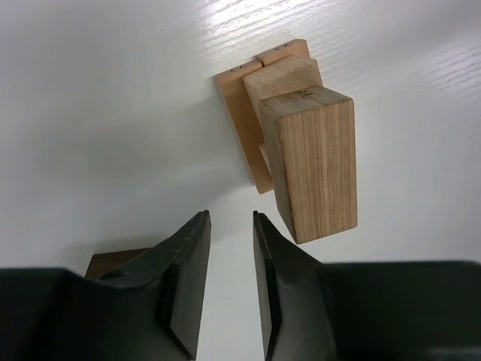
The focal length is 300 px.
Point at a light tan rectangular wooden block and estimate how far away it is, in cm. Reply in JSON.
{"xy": [308, 123], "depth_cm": 10.4}
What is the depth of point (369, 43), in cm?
16.8
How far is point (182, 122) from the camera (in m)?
0.167
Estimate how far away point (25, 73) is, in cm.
14.2
